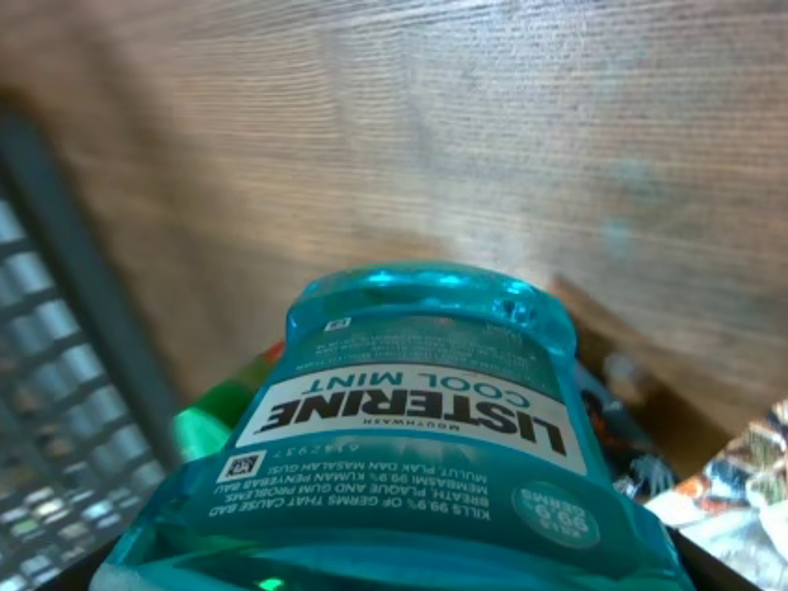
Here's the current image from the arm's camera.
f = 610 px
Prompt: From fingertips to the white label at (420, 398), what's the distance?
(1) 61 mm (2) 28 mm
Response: (2)

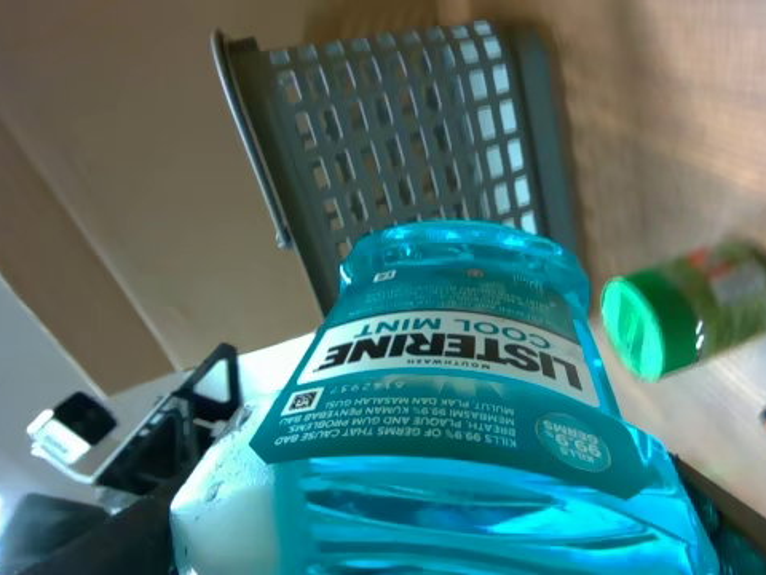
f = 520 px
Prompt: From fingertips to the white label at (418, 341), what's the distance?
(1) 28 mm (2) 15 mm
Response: (1)

